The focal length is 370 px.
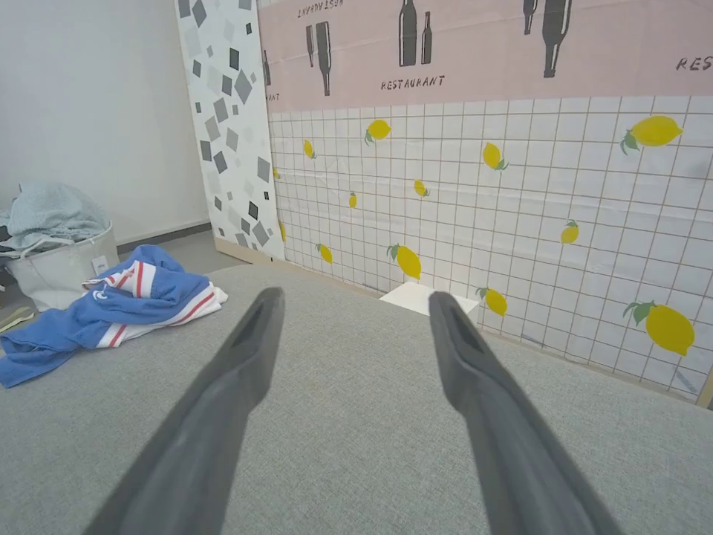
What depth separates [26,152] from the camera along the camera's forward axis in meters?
1.425

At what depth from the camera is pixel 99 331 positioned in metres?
0.403

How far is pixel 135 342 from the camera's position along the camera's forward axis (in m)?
0.420

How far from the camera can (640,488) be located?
0.238 metres

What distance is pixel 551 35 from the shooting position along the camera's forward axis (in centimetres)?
68.2

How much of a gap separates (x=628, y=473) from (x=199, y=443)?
29.5cm

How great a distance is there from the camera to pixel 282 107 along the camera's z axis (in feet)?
3.885

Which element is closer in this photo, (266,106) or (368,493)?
(368,493)

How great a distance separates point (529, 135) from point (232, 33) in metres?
1.043

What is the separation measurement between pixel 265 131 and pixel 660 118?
42.39 inches

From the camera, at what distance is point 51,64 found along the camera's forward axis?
141.3 cm

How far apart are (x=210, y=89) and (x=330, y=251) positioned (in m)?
0.811

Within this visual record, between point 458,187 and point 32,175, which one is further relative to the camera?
point 32,175

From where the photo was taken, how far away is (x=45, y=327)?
39.1 cm

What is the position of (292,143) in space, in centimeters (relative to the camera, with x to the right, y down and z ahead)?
(-20.9, -41.2, 120.7)

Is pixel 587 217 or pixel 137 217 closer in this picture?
pixel 587 217

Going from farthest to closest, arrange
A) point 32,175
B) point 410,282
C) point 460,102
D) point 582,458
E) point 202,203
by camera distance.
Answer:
point 202,203
point 32,175
point 410,282
point 460,102
point 582,458

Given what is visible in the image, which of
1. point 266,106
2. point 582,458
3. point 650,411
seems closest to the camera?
point 582,458

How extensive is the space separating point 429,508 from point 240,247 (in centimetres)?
155.0

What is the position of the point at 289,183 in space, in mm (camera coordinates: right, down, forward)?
(-235, -296, 1283)

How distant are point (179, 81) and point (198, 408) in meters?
2.152

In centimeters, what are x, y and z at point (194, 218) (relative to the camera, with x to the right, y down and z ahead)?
(-93.0, -28.3, 207.3)

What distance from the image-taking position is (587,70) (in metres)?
0.665
